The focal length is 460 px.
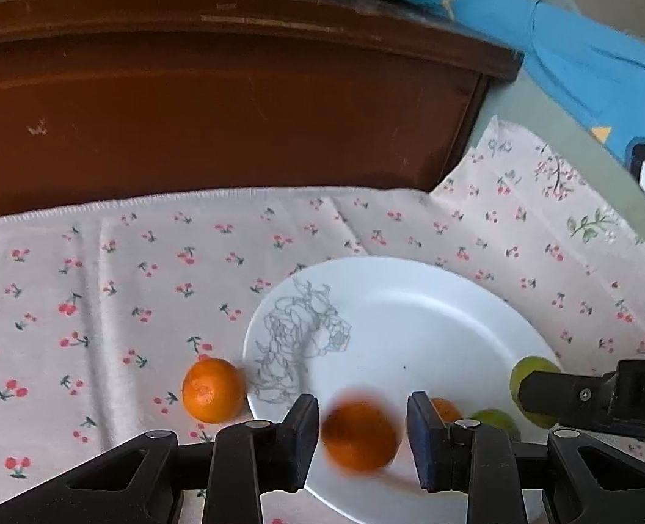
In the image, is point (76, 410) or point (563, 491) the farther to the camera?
point (76, 410)

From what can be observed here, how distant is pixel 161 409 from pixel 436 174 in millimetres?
340

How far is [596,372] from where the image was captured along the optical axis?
290mm

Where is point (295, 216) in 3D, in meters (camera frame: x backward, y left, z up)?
(-0.360, 0.022, 0.036)

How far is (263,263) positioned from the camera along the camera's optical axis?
30.8cm

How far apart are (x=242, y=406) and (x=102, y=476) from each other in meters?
0.134

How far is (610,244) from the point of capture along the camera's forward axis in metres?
0.293

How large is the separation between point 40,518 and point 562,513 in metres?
0.094

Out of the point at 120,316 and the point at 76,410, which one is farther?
the point at 120,316

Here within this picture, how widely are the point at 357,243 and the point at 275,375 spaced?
0.499ft

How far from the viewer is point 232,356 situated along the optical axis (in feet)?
0.798

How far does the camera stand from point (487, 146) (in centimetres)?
39.4

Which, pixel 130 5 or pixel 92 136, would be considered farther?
pixel 92 136

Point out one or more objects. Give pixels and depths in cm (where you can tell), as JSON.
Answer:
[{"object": "white plate", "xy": [415, 312], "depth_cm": 29.6}, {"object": "blurred orange", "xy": [359, 436], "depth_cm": 13.5}, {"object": "green fruit", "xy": [495, 419]}, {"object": "brown wooden cabinet", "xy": [207, 116], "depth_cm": 31.5}]

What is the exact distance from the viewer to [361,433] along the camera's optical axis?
0.444 ft

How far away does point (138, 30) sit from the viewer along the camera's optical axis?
0.800 feet

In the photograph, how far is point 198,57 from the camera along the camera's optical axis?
0.281 metres

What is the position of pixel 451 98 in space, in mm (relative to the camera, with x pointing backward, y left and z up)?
(-384, -114, 150)
